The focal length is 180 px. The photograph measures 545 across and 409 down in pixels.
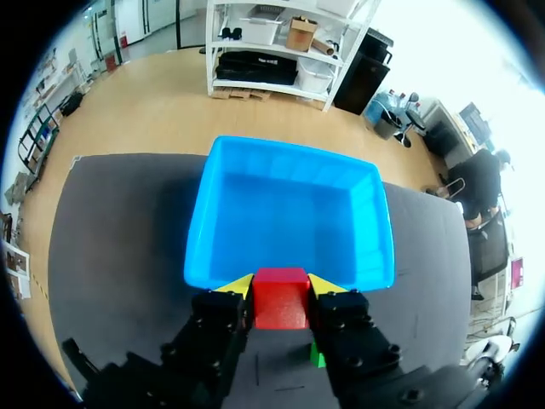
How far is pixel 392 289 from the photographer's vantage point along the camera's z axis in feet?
0.781

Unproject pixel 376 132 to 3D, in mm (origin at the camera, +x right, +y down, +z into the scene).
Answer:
(969, -764, 1504)

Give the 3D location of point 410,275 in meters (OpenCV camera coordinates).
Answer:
(0.242, 0.126, 0.254)

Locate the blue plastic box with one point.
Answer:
[289,213]

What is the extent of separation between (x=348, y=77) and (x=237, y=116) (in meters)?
1.021

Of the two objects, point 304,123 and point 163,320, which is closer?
point 163,320

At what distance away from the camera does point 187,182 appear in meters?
0.243

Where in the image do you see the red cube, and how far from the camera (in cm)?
(280,301), 8.8 cm

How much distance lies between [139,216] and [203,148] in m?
1.020

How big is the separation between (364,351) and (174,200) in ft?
0.880

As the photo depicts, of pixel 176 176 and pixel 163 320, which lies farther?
pixel 176 176

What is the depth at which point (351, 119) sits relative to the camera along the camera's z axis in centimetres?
150.8

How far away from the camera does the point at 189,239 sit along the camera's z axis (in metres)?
0.146

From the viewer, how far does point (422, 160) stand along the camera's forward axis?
1652mm

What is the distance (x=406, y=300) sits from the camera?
23.4cm

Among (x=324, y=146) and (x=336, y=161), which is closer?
(x=336, y=161)

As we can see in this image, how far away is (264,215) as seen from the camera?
0.240m

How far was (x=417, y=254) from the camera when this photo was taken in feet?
0.903

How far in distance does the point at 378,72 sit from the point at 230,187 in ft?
5.435
